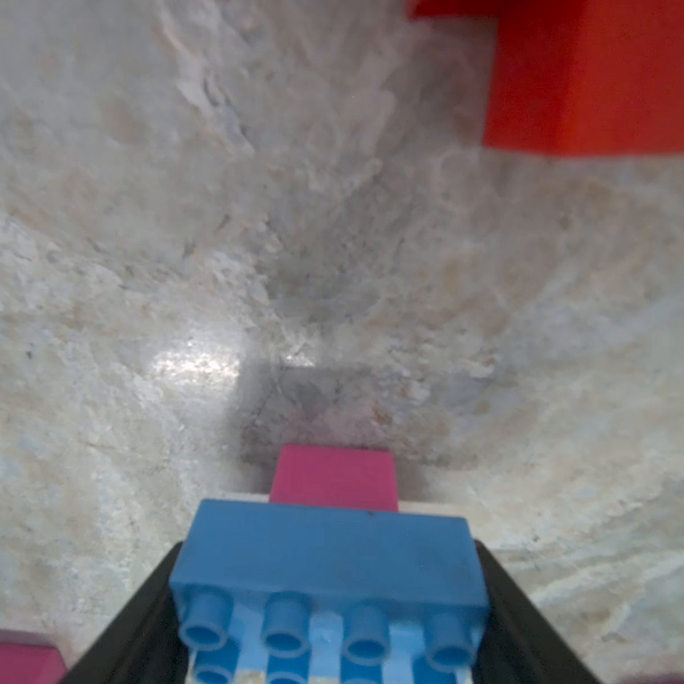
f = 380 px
Operator: What is the lateral distance, with direction, from the gripper tips to the blue brick near (322, 539)?
Robot: Left 0.3cm
Operator: How far are you from the pink brick near (334, 477)? Measure from the fingertips.
Robot: 1.9cm
Operator: For the blue brick near (322, 539), give the up-or-down offset from the gripper's boresight in the wrist image.
Robot: Up 2.1cm
Operator: distance camera the blue brick near (322, 539)
Robot: 7.7cm
